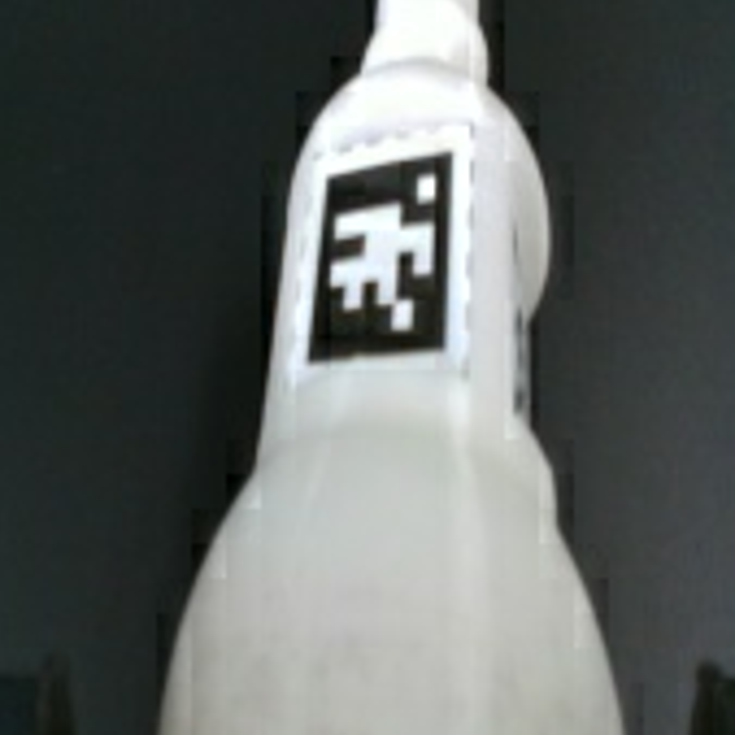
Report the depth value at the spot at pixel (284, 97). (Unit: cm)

16 centimeters

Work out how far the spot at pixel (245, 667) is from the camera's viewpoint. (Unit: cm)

7 centimeters

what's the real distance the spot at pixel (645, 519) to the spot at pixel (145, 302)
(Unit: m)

0.10 meters

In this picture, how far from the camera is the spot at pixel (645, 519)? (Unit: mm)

137 millimeters

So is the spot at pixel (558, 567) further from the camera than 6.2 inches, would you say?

nope

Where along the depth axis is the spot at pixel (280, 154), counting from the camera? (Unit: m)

0.15 meters

